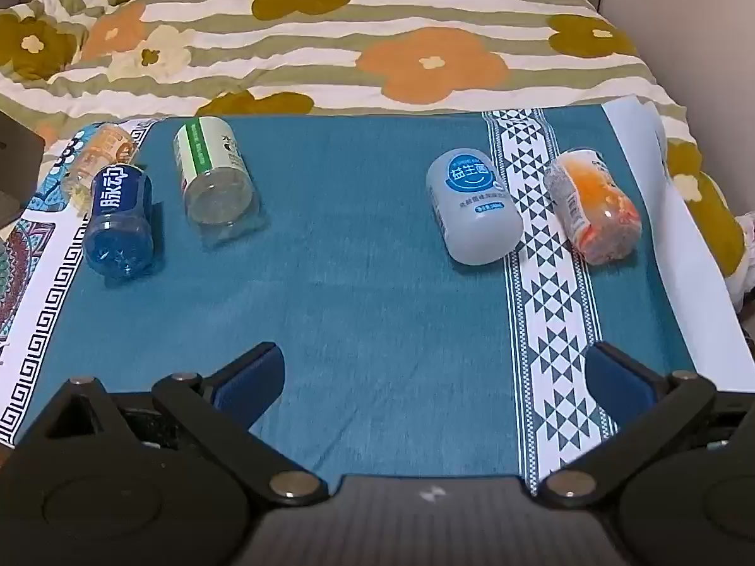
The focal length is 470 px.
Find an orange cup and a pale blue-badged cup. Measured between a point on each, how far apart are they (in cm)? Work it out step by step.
Orange cup: pixel (592, 208), depth ≈ 34.4 cm
Pale blue-badged cup: pixel (475, 208), depth ≈ 33.2 cm
Difference across the image ≈ 9.1 cm
Depth difference = 34.4 - 33.2 = 1.2 cm
Straight-line distance = √(difference across the image² + depth difference²) = √(9.1² + 1.2²) = 9.2 cm
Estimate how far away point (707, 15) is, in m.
0.816
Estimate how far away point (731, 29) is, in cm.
75.1
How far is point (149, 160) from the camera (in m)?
0.441
